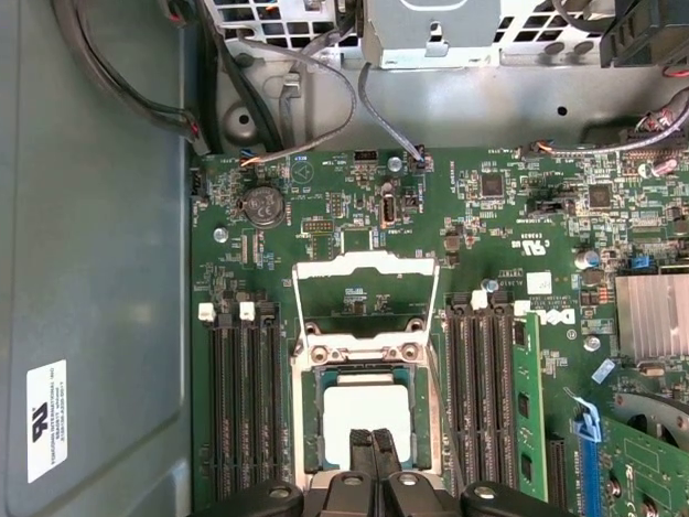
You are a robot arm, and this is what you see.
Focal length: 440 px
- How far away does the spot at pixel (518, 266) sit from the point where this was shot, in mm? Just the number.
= 231
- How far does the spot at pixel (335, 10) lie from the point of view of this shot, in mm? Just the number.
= 212
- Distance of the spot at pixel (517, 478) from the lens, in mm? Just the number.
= 217
